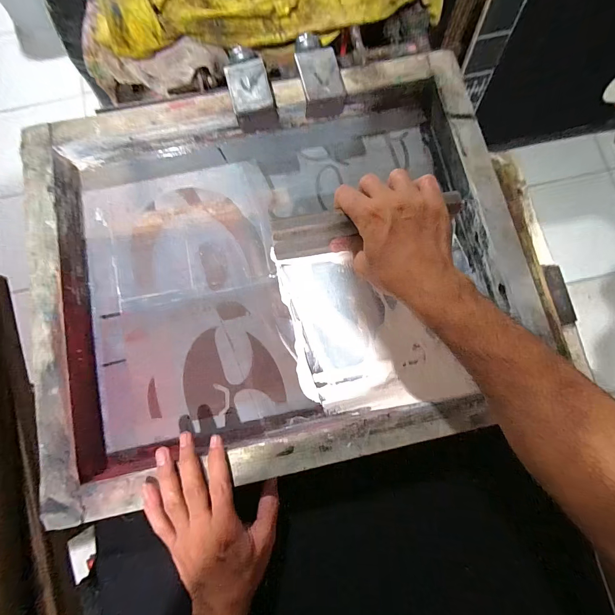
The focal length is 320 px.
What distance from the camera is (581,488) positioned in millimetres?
218

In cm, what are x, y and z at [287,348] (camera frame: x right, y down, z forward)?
(-2.4, 5.1, 39.6)

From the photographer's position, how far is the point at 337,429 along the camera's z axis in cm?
34.6

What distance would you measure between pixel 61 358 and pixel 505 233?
1.761 ft

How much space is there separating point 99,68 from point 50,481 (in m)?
0.54

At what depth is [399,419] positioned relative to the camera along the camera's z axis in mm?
348

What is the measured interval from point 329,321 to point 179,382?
0.20 metres

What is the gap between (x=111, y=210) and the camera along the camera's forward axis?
42.9 cm

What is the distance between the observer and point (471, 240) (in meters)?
0.41

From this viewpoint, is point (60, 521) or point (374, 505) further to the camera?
point (374, 505)

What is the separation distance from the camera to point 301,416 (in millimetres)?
383

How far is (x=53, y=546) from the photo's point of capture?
0.50 metres

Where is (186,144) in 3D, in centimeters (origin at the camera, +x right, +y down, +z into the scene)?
(-16.6, -22.3, 43.7)

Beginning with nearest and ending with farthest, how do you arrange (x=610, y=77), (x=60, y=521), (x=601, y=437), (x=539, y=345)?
(x=601, y=437) → (x=539, y=345) → (x=60, y=521) → (x=610, y=77)

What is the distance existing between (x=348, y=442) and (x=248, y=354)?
0.15 m

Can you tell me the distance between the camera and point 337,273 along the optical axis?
1.366 ft

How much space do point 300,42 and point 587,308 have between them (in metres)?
1.32

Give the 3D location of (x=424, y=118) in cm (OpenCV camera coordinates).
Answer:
(16.7, -26.9, 45.4)

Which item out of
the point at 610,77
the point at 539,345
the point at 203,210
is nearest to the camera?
the point at 539,345

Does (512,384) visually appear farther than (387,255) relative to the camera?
No

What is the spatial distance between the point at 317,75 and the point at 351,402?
16.42 inches

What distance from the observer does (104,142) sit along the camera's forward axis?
0.42 m

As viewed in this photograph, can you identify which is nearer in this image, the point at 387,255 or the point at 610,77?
the point at 387,255
